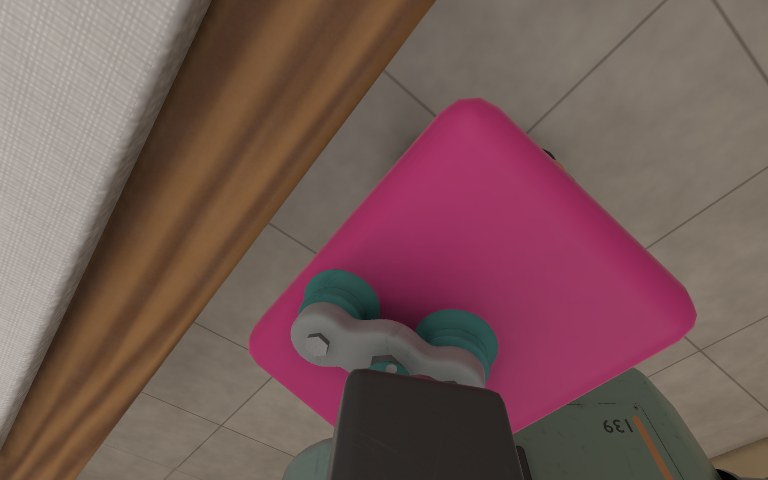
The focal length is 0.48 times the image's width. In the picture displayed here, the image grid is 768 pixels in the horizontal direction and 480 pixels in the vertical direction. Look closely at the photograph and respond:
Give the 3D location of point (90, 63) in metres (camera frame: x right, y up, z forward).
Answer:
(-0.226, 0.136, 0.293)

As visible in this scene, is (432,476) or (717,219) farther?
(717,219)

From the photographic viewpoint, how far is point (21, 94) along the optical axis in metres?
0.308

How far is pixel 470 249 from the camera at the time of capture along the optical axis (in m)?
0.134

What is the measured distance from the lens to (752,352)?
1.496 meters

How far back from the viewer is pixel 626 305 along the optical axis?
12.9 cm

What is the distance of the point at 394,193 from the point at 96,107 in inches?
12.27

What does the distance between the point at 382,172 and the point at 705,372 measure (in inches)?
62.45

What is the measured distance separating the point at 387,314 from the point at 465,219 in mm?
50

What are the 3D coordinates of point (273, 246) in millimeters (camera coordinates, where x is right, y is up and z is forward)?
(-377, -22, 1298)

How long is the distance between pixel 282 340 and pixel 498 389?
3.72 inches

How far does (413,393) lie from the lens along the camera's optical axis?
70 millimetres

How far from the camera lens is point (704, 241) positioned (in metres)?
1.228

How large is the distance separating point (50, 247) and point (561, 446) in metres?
0.600

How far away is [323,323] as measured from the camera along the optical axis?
0.426ft

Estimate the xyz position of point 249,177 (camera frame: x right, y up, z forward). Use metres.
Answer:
(-0.140, 0.065, 0.396)

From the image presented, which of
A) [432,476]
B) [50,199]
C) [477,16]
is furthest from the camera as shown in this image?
[477,16]

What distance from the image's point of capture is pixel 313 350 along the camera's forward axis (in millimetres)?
133

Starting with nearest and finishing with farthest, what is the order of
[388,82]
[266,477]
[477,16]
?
[477,16] < [388,82] < [266,477]

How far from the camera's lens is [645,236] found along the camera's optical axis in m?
1.225

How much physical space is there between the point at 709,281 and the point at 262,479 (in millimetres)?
2380

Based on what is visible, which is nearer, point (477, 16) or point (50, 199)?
point (50, 199)

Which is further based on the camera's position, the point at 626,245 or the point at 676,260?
the point at 676,260
